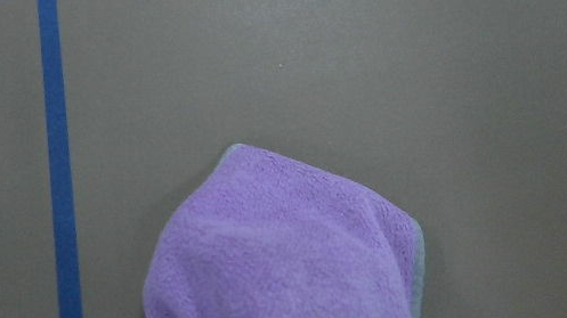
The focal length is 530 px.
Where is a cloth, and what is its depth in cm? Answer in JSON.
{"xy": [281, 272], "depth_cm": 19.3}
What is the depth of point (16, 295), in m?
0.236
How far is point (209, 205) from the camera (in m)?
0.224
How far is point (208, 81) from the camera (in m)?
0.272
